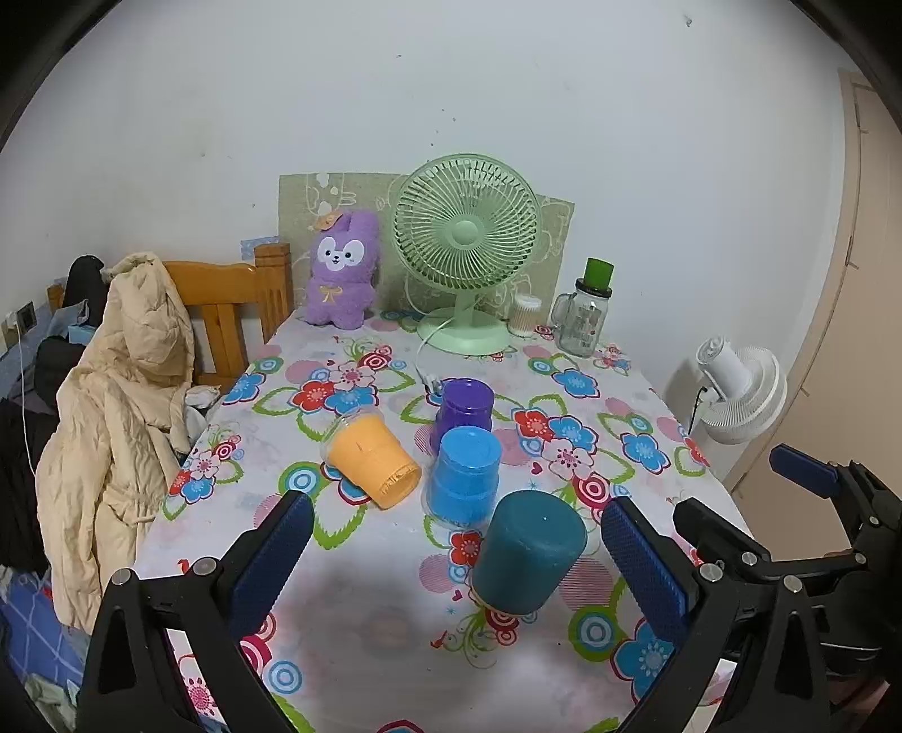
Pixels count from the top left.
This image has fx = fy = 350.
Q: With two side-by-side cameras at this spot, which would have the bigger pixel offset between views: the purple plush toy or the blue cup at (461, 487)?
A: The blue cup.
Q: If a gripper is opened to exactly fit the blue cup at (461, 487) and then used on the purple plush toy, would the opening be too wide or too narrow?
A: Too narrow.
